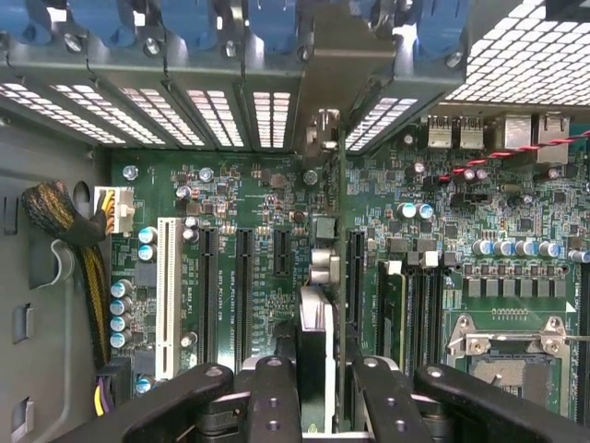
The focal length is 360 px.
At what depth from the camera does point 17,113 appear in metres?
0.131

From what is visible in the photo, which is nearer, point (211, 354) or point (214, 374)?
point (214, 374)

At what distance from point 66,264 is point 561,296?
266mm

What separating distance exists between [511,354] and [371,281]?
0.095 metres

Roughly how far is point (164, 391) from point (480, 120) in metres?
0.195

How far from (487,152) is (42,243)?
0.225 meters

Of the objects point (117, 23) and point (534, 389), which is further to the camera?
point (534, 389)

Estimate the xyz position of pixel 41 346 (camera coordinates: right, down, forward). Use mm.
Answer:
(-109, 52, 155)

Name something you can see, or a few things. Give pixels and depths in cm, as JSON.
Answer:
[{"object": "green motherboard", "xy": [231, 184], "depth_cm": 20.5}, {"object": "gpu", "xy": [316, 341], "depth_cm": 12.3}]

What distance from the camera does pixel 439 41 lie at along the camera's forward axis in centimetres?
9.1

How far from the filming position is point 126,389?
195 mm

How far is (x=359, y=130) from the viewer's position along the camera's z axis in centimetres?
15.5

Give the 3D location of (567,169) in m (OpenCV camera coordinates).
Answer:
(0.164, -0.034, 0.216)

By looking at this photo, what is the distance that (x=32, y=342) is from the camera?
15.0 cm

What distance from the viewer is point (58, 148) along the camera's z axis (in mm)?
163

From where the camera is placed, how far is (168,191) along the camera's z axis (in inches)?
8.01

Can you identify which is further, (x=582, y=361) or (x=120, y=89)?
(x=582, y=361)

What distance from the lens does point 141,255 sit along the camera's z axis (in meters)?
0.196
